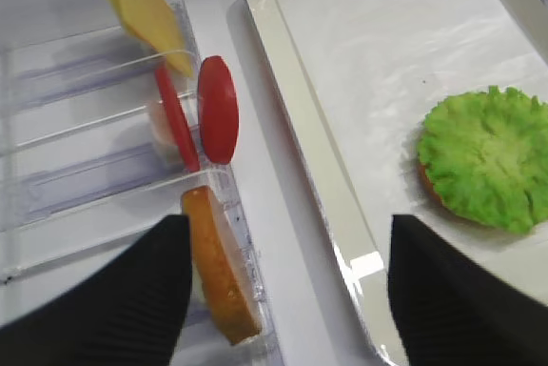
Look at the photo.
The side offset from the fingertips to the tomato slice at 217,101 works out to 5.0 cm left.
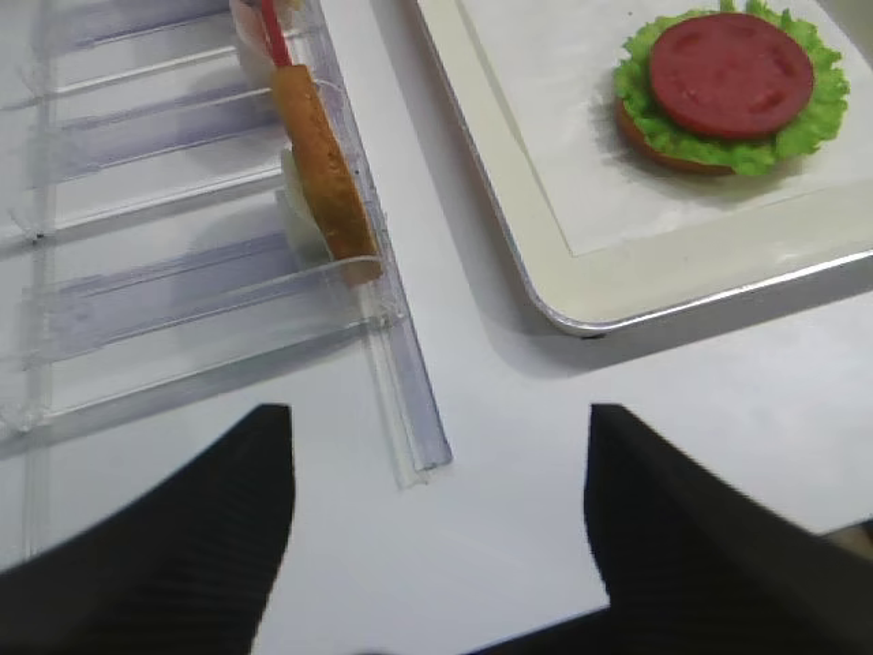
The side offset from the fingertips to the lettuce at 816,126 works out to 18.9 cm right.
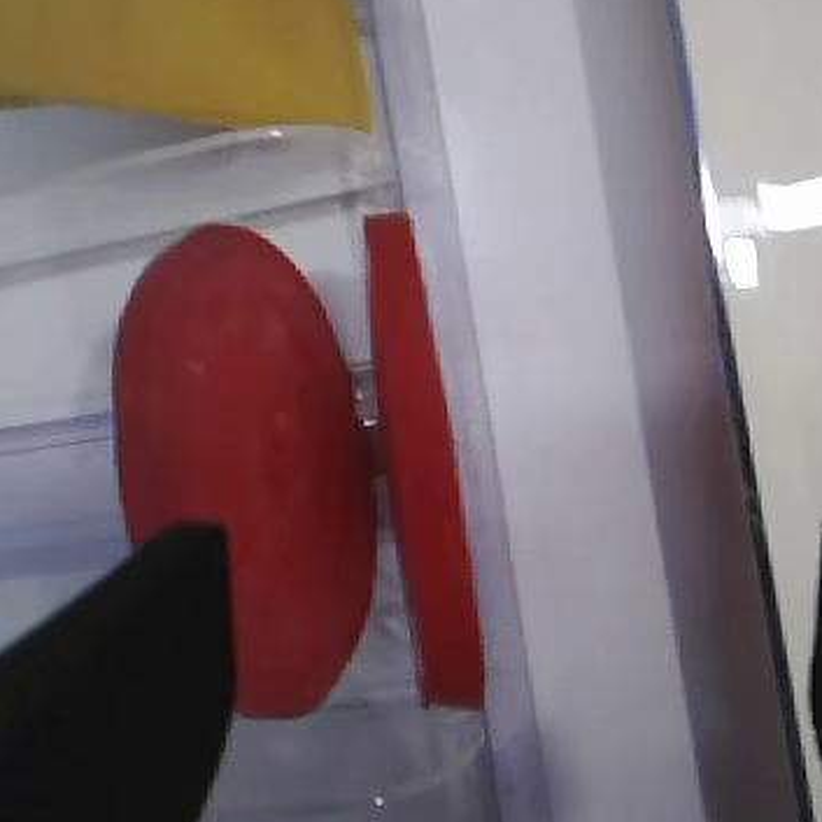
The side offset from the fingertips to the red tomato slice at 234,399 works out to 4.9 cm left.
